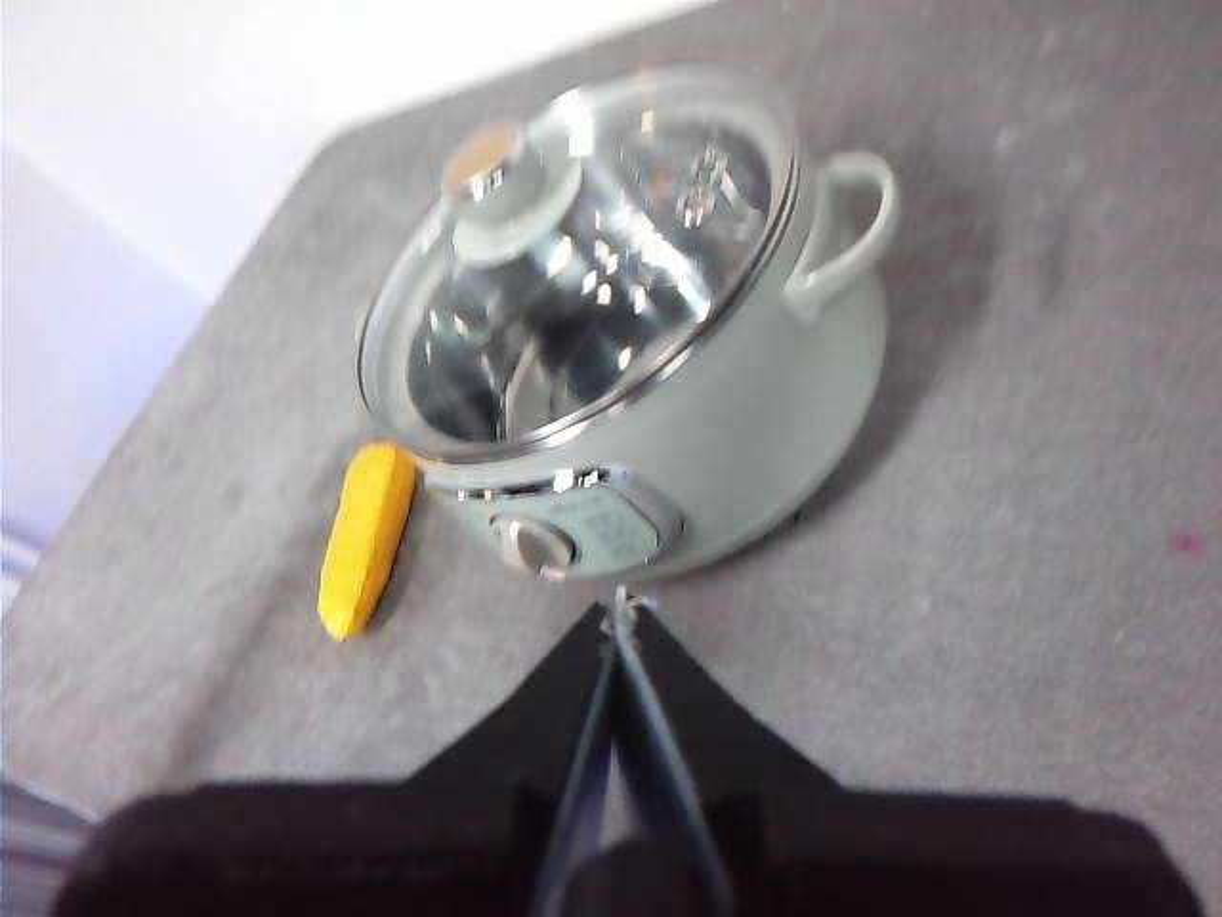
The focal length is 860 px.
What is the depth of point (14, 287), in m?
1.08
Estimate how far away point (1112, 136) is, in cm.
44.5
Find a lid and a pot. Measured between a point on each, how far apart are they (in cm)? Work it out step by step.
Lid: pixel (592, 234), depth ≈ 48.4 cm
Pot: pixel (625, 333), depth ≈ 51.2 cm
Offset in the image plane ≈ 5.5 cm
Depth offset = 51.2 − 48.4 = 2.8 cm
Distance = √(offset in the image plane² + depth offset²) = √(5.5² + 2.8²) = 6.2 cm
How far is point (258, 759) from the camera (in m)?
0.53
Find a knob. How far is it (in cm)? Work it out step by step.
Position in the image: (531, 545)
Opposite edges: (492, 529), (572, 561)
Size in the image = √((572 − 492)² + (561 − 529)²) = 86 px
Actual size ≈ 3.8 cm
Depth = focal length × actual size ÷ size in the image = 860 × 3.8 ÷ 86 = 38.0 cm
